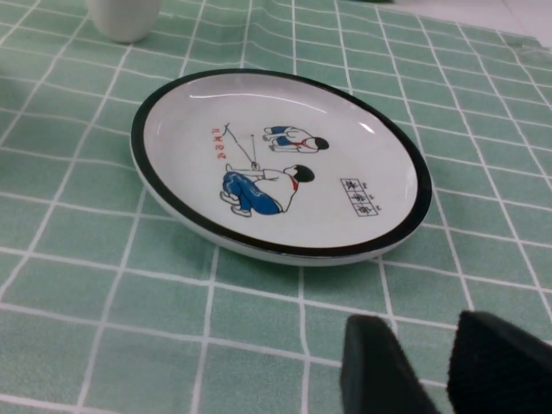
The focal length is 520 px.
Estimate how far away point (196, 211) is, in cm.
27.9
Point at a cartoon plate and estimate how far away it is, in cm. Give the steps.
Pixel: (186, 149)
Edge pixels: (131, 130), (429, 205)
Apparent span = √((429 − 131)² + (205 − 130)²) = 307 px
True span ≈ 18.8 cm
Distance from the camera = focal length × true span ÷ apparent span = 520 × 18.8 ÷ 307 = 31.8 cm
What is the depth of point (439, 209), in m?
0.348
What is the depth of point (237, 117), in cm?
37.9
